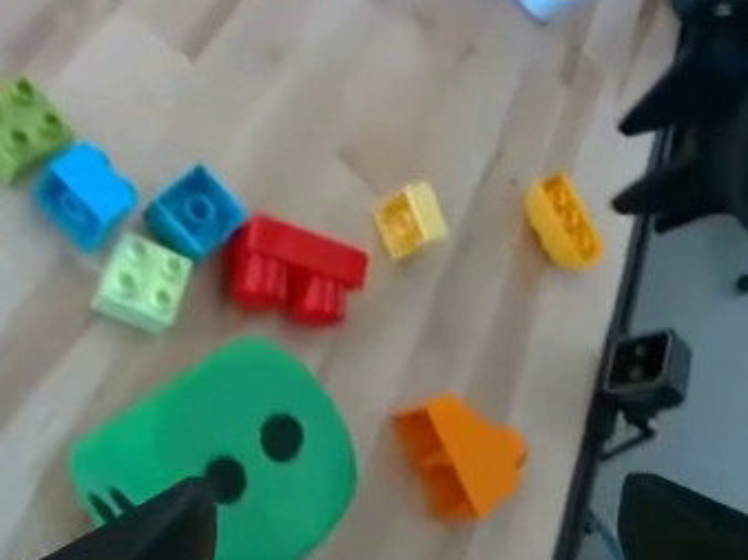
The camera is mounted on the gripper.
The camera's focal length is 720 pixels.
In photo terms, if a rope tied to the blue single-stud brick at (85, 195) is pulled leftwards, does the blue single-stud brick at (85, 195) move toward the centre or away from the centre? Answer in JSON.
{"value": "away from the centre"}
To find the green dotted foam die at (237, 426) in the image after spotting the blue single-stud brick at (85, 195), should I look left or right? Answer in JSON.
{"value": "right"}
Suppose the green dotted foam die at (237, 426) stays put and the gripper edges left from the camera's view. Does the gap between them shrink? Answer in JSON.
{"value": "yes"}
